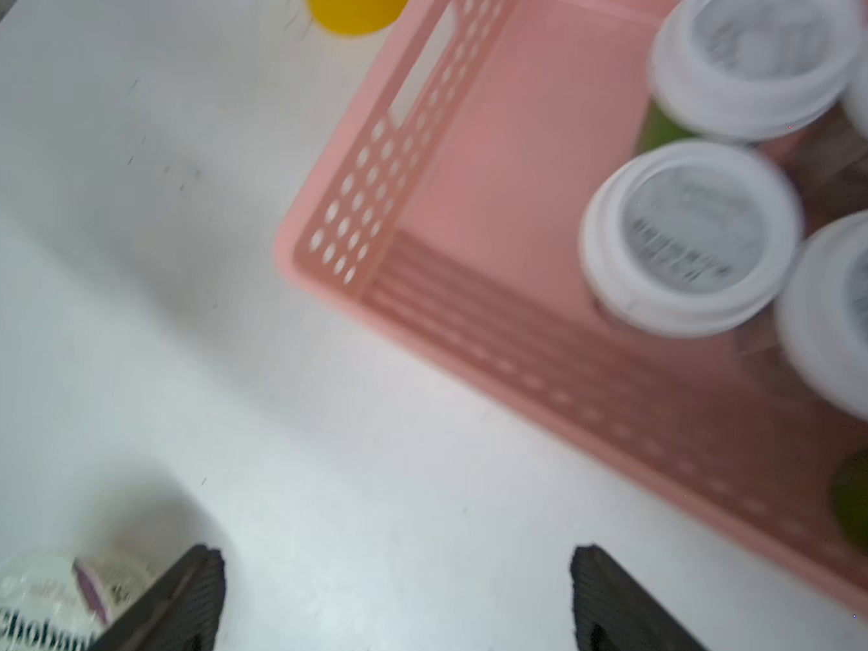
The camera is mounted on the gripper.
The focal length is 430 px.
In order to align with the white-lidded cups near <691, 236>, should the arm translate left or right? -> Should be right.
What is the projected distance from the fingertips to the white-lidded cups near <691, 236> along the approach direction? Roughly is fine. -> 10cm ahead.
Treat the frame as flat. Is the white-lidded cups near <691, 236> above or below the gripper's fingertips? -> The white-lidded cups near <691, 236> appears above the gripper's fingertips in the frame.
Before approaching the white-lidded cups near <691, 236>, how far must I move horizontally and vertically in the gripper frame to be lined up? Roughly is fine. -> The gripper should go 12cm to the right and 4cm up.
